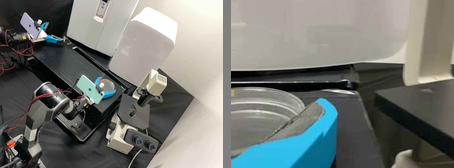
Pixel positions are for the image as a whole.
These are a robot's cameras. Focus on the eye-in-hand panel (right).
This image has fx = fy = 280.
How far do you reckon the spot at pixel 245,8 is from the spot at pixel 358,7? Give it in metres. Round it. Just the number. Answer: 0.13
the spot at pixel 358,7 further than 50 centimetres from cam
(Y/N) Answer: N
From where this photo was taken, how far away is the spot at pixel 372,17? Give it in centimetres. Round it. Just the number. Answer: 35
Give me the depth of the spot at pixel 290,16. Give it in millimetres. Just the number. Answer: 317
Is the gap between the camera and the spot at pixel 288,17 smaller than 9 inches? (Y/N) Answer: N
